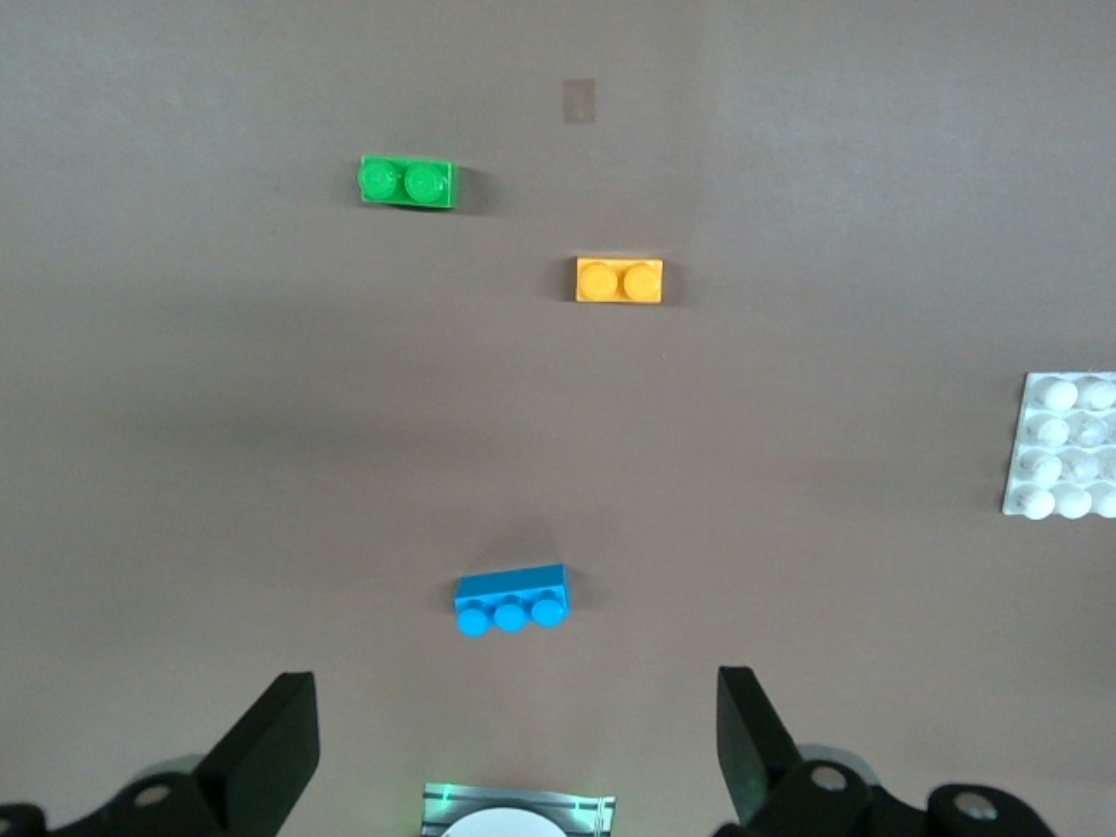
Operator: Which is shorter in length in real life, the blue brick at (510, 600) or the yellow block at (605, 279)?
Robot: yellow block
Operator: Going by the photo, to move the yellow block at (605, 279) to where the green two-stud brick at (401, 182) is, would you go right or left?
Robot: left
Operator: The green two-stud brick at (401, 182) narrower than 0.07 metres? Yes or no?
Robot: yes
